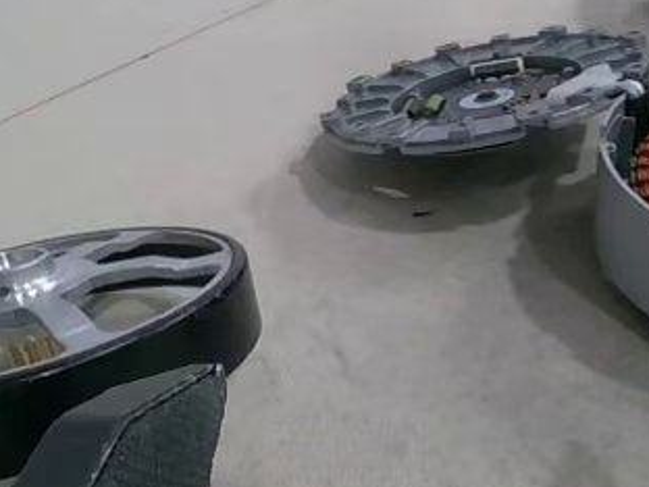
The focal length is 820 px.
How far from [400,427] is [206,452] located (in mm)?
55

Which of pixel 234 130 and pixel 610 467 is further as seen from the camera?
pixel 234 130

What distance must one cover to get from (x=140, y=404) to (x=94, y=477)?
0.013 meters

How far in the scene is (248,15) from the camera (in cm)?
33.7

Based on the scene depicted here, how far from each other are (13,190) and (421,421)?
0.150m

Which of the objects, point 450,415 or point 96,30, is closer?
point 450,415

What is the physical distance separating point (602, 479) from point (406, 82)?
0.143m

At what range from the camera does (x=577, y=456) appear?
0.445ft

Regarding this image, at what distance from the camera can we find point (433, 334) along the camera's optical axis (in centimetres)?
16.8

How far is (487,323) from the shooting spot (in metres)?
0.168

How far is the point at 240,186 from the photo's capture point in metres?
0.230

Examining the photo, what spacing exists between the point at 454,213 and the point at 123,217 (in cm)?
8.8

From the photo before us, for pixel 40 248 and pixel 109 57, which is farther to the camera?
pixel 109 57

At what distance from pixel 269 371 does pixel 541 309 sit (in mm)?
58

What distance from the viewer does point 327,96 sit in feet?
0.879

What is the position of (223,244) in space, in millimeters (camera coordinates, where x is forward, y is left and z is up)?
(168, 20, 0)

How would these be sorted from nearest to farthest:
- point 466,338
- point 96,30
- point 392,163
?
point 466,338 < point 392,163 < point 96,30

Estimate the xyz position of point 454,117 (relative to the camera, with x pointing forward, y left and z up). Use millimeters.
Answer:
(218, -35, 33)

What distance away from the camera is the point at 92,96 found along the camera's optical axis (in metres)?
0.292

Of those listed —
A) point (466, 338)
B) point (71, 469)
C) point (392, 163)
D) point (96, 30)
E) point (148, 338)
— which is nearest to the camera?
point (71, 469)

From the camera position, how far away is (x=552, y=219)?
0.194 metres

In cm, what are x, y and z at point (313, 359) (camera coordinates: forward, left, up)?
(16.7, 0.2, -2.4)

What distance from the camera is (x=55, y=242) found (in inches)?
7.07
